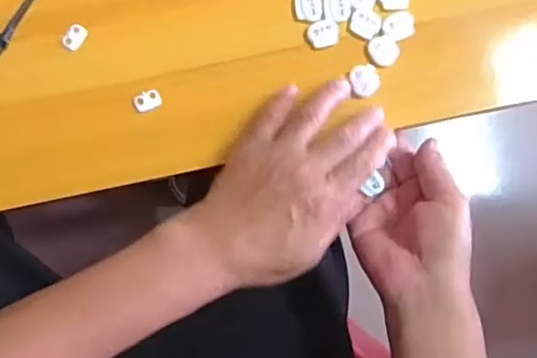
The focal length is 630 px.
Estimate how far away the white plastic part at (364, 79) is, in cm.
46.6
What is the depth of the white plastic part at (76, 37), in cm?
47.0
